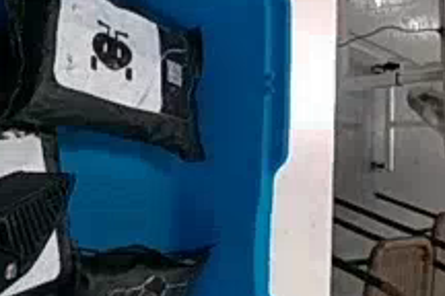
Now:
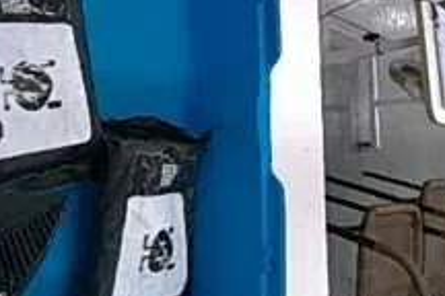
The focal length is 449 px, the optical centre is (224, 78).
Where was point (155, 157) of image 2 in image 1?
[133, 293]
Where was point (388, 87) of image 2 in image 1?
[405, 110]
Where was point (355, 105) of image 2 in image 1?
[371, 125]
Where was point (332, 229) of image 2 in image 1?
[339, 263]
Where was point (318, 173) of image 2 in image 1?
[324, 253]
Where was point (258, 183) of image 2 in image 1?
out of view
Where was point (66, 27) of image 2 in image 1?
[29, 141]
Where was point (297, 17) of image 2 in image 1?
[312, 78]
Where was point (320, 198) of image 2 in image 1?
[325, 281]
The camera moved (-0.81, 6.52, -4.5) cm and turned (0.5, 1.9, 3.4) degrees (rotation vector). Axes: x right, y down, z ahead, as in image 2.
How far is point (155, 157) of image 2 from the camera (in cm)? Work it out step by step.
In image 1: (133, 293)
Lens distortion: small
Corrected for the turn = (133, 293) rotated by (-0.5, -1.9, -3.4) degrees = (130, 305)
Shift in y = 305 − 157 = 148 px
Pixels from centre = 305 − 78 = 227 px
Depth = (focal length × move down − pixels from centre × move ahead) ÷ shift = (449 × 6.52 − 227 × (-4.5)) ÷ 148 = (2927.48 − (-1021.5)) ÷ 148 = 3948.98 ÷ 148 = 26.7 cm
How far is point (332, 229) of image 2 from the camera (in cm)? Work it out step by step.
In image 1: (339, 263)
Lens distortion: small
Corrected for the turn = (339, 263) rotated by (-0.5, -1.9, -3.4) degrees = (334, 259)
Shift in y = 259 − 229 = 30 px
Pixels from centre = 259 − 78 = 181 px
Depth = (focal length × move down − pixels from centre × move ahead) ÷ shift = (449 × 6.52 − 181 × (-4.5)) ÷ 30 = (2927.48 − (-814.5)) ÷ 30 = 3741.98 ÷ 30 = 124.7 cm
